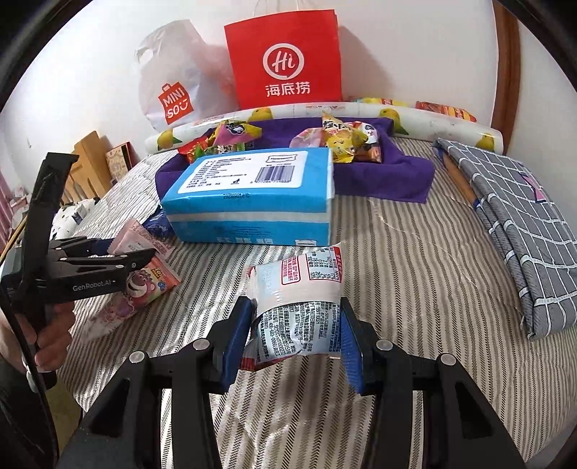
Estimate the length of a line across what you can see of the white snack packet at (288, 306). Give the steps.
Real size: about 4.1 cm
Edge pixels: (256, 305), (339, 308)
Size in pixels = sqrt((339 - 256)^2 + (308 - 305)^2) = 83 px
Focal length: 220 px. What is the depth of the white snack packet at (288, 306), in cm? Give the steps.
Distance from the camera = focal length * real size / size in pixels = 220 * 4.1 / 83 = 10.9 cm
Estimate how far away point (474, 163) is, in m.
0.216
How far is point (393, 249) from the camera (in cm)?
18.4
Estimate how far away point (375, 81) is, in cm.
41.4
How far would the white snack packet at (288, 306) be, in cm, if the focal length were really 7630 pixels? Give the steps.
Distance from the camera = focal length * real size / size in pixels = 7630 * 4.1 / 83 = 376.9 cm
